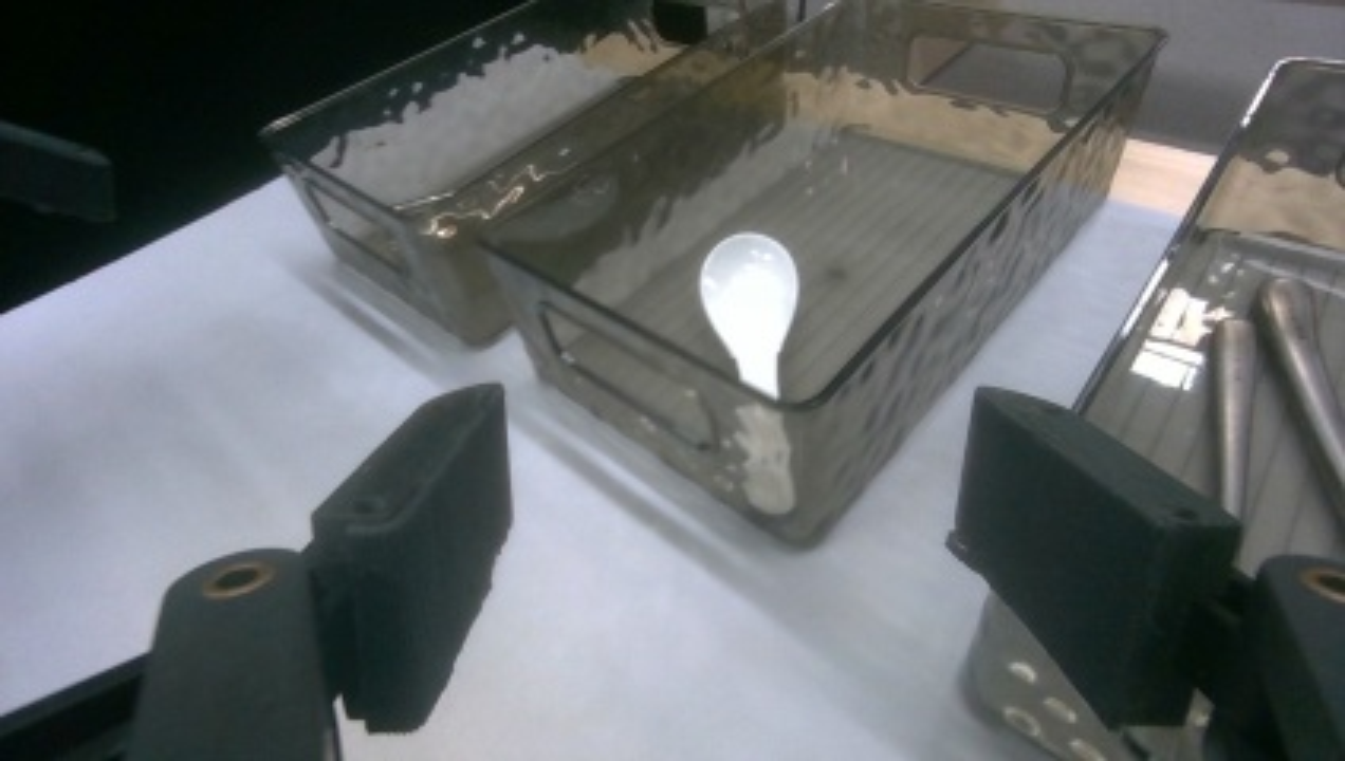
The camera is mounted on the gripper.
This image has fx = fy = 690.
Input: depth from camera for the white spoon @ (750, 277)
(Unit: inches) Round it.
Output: 12 in
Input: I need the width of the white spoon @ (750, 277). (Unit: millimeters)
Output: 39 mm
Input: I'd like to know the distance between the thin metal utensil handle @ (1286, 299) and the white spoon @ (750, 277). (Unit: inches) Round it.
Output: 8 in
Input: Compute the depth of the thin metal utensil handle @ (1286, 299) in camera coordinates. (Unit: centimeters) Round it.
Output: 27 cm
